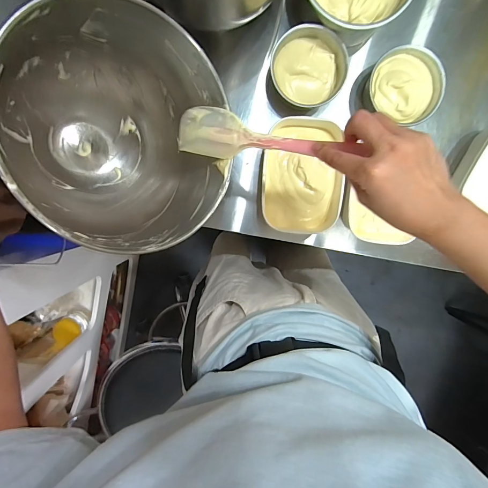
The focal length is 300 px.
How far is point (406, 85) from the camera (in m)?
0.435
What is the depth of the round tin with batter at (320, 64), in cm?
45.3
